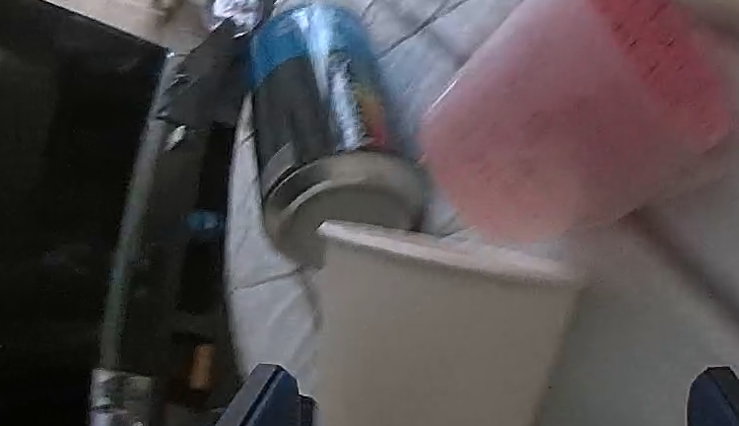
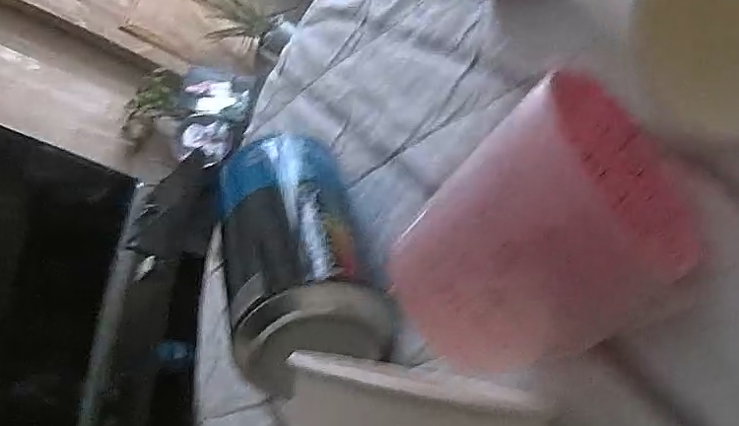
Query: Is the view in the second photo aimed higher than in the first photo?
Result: Yes
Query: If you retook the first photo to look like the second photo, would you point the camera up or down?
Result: Up
